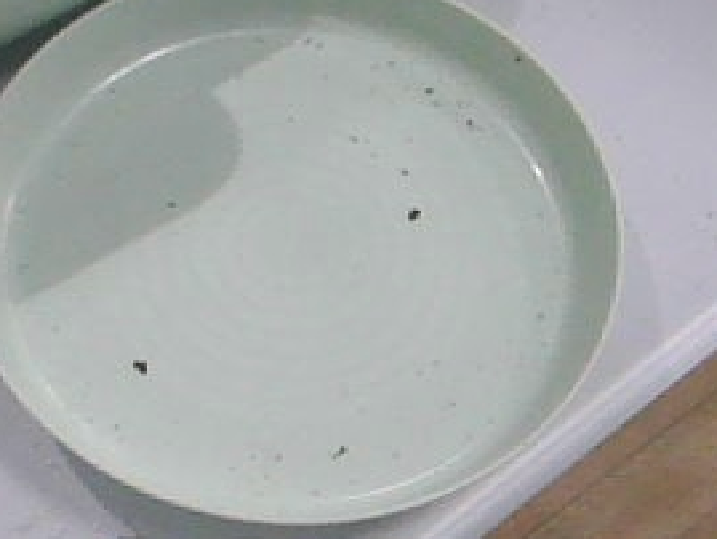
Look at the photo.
Question: What's the camera depth reading for point (649,526) in cm? Answer in JSON.
Answer: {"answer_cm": 116.5}

Question: What's the range from the camera to point (587,142) in cm? Answer in JSON.
Answer: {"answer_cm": 38.6}

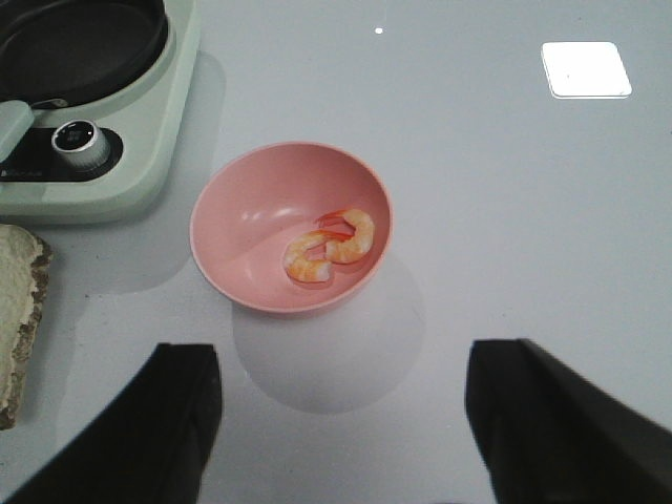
Question: What's the camera depth reading for point (441,147) in cm? Answer in JSON.
Answer: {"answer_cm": 44.2}

Question: What's the range from the camera to point (486,433) in cm? Answer in JSON.
Answer: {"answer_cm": 10.1}

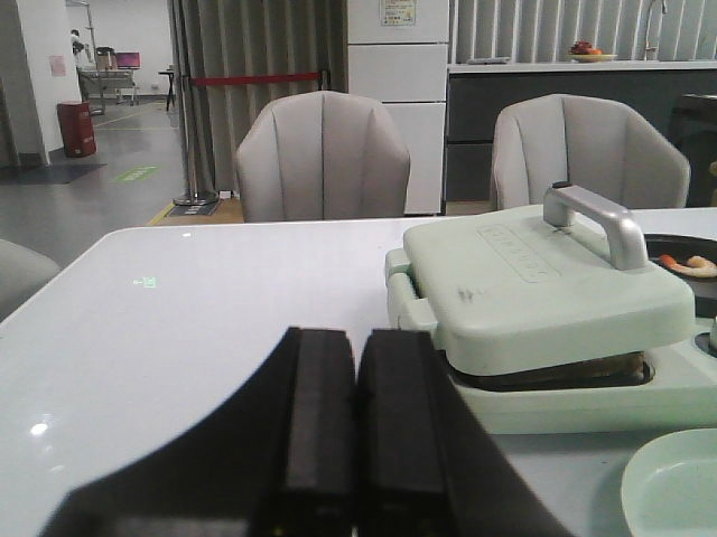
Question: What's the camera depth reading for point (283,207) in cm? Answer in JSON.
Answer: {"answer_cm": 159.0}

Question: What's the range from the camera to point (369,196) in cm? Answer in JSON.
Answer: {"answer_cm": 156.1}

